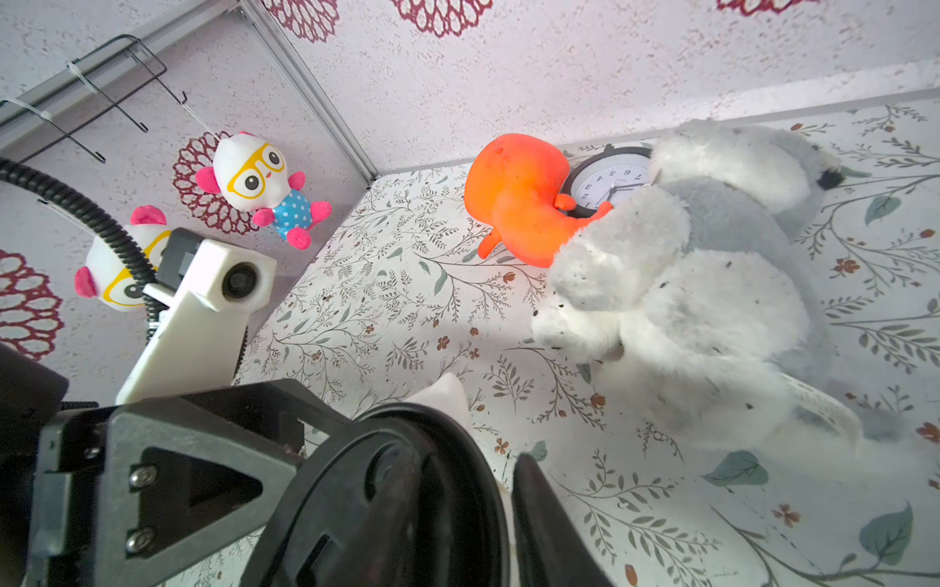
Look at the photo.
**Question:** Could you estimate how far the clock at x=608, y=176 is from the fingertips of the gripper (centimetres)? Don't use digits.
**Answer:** Thirty-seven centimetres

